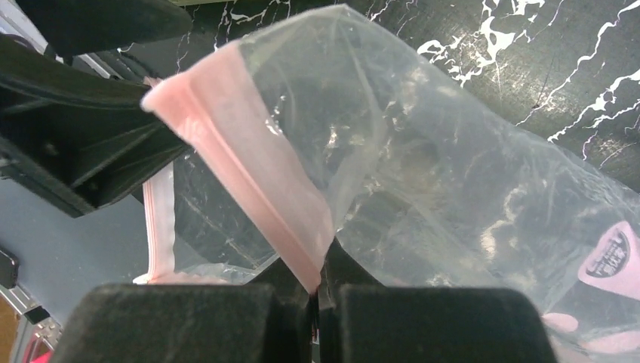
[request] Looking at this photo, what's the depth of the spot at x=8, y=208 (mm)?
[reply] 592 mm.
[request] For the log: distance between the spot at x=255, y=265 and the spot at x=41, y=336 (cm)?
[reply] 55.5 cm.
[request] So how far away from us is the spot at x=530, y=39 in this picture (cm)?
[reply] 25.4 cm.
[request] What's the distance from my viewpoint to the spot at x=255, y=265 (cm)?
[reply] 40.6 cm.
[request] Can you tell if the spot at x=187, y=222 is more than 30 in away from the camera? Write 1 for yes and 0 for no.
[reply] 0
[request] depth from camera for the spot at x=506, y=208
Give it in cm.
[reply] 29.1 cm.
